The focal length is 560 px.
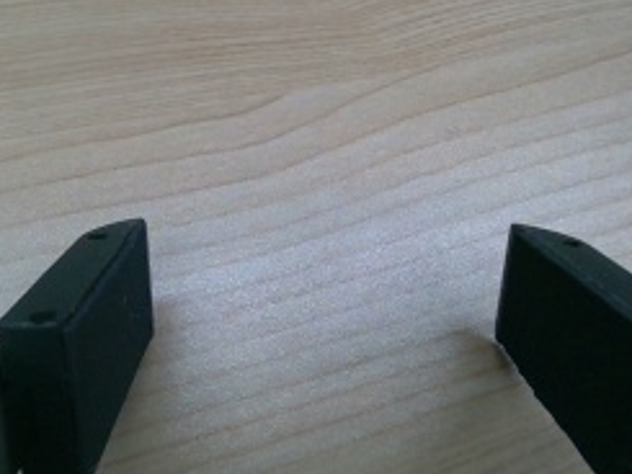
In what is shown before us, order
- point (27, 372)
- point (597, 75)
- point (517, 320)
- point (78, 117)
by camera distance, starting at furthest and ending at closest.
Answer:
point (597, 75), point (78, 117), point (517, 320), point (27, 372)

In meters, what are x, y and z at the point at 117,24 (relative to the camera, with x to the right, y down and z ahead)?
(-0.053, -0.057, 0.144)

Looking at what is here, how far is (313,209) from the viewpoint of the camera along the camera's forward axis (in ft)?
0.40

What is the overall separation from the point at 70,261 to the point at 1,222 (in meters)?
0.05

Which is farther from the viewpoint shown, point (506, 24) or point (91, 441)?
point (506, 24)

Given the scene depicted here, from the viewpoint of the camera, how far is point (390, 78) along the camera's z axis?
5.65 inches

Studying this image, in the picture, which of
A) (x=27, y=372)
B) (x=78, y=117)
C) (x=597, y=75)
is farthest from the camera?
(x=597, y=75)

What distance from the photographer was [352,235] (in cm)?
12.1

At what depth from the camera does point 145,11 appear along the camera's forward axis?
0.15 meters

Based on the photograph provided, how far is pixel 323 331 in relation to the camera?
0.362 feet

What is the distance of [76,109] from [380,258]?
0.08 meters

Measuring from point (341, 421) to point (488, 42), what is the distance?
108 millimetres

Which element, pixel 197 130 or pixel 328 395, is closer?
pixel 328 395

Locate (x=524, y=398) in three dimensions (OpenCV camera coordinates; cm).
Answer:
(3.9, 3.0, 10.8)

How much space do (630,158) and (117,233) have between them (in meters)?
0.12

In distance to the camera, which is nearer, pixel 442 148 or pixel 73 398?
pixel 73 398

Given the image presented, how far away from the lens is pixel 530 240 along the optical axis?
0.09 metres

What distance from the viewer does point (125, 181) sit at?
122 millimetres

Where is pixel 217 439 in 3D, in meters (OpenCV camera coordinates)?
(-0.018, 0.036, 0.099)

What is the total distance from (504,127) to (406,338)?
0.201 feet

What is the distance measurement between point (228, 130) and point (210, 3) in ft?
0.15

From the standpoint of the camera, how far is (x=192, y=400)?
101 mm

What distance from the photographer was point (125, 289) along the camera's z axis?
0.08 metres
